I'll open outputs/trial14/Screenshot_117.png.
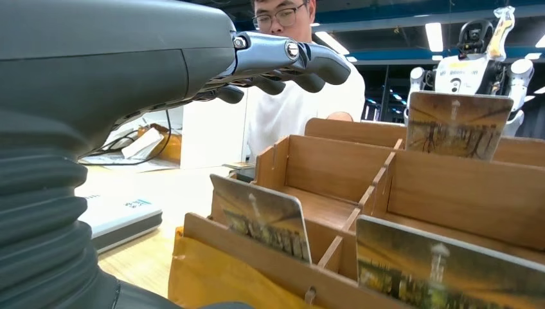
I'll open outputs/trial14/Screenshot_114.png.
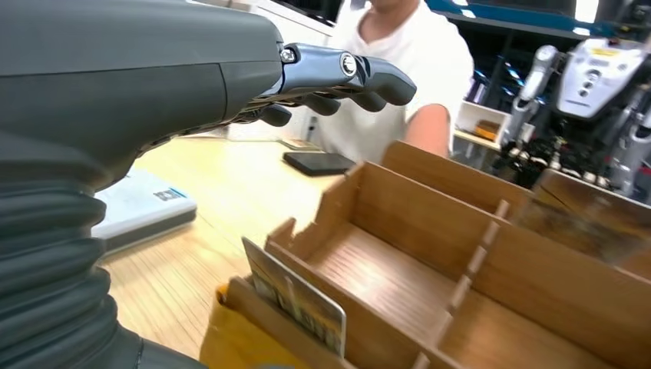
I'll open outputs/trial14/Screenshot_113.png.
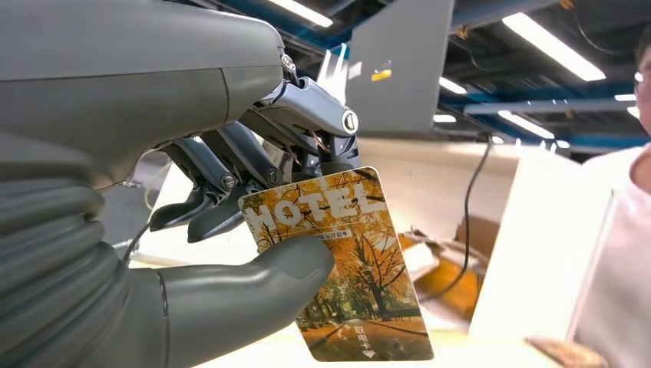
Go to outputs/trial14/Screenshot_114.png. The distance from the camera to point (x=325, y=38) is 667 mm.
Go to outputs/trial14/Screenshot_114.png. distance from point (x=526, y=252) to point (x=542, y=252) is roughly 8 mm
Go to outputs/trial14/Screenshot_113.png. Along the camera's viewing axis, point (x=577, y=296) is 454 mm out.
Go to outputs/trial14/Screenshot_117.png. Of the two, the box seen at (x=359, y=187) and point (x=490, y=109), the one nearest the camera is point (x=490, y=109).
